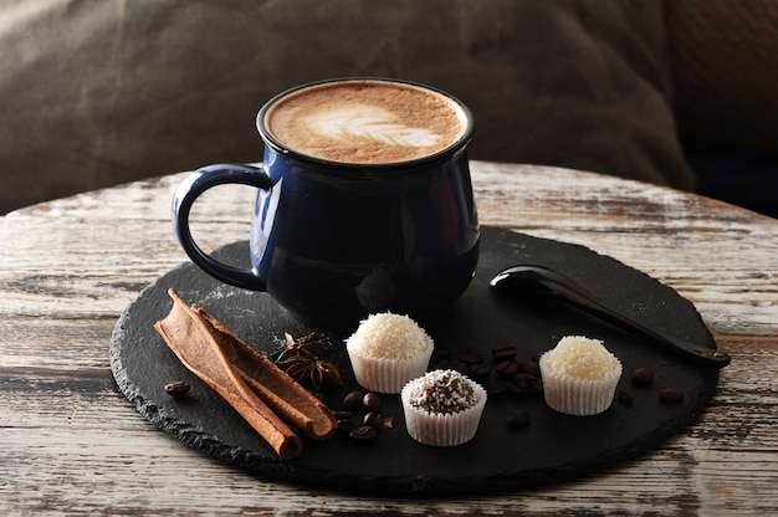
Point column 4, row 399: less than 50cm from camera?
No.
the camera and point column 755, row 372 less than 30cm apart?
No.
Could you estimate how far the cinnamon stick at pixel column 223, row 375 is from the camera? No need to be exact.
Approximately 60cm.
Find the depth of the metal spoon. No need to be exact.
Looks like 65cm.
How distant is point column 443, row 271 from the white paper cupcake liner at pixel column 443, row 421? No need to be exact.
9cm
